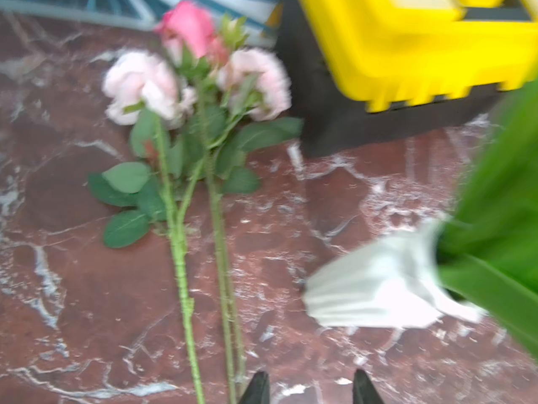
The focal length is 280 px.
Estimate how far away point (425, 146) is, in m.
0.448
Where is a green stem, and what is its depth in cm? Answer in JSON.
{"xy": [176, 238], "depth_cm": 26.7}
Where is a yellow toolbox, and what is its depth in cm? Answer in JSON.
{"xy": [421, 34], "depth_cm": 21.7}
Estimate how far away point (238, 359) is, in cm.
26.6
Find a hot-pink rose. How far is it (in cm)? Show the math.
Position in the image: (185, 23)
Edge pixels: (178, 45), (201, 8)
Size in the image = sqrt((201 - 178)^2 + (45 - 8)^2) = 44 px
Physical size: about 4.1 cm
Distance from the camera = focal length * physical size / size in the image = 280 * 4.1 / 44 = 26.1 cm
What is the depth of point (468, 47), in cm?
25.0
